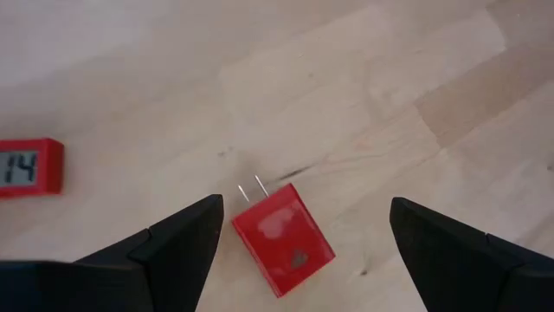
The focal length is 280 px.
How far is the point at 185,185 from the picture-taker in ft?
0.636

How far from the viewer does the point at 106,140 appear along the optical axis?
19.0cm

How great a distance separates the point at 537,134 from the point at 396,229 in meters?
0.260

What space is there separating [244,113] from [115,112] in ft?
0.295

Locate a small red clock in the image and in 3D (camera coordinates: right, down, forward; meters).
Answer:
(31, 167), at (-0.151, 0.005, 0.169)

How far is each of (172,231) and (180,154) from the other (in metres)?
0.133

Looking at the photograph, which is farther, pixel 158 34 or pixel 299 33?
pixel 299 33

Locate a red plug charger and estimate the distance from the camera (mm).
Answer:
(281, 240), 172 mm

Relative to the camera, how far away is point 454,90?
0.253 meters

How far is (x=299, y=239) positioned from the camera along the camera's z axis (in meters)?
0.174

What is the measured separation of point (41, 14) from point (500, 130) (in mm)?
383

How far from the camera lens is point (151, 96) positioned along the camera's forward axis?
201 millimetres

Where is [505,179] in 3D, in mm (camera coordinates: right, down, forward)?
(198, 18, 243)

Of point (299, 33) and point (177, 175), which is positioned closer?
point (177, 175)

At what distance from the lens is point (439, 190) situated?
0.752 feet

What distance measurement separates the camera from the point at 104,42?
202 mm

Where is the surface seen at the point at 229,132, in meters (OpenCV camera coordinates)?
(-0.037, -0.020, 0.207)

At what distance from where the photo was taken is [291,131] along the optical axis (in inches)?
8.50
